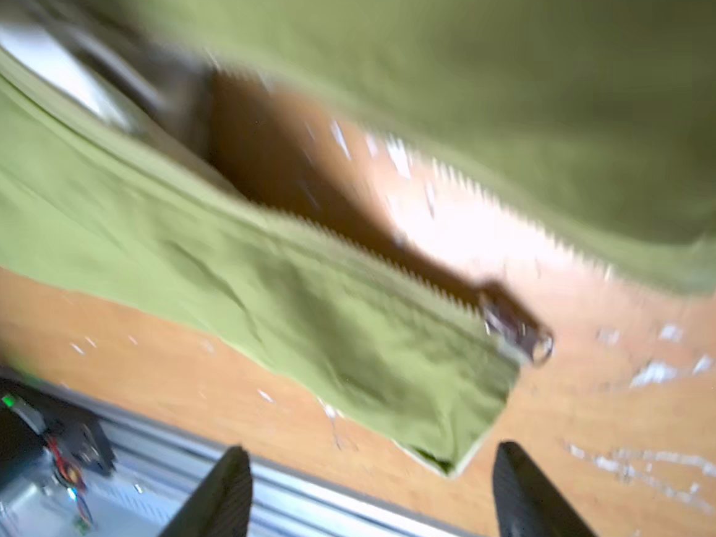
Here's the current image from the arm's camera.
The distance separating the zipper at 473,310 from the fingertips is 0.088 m.
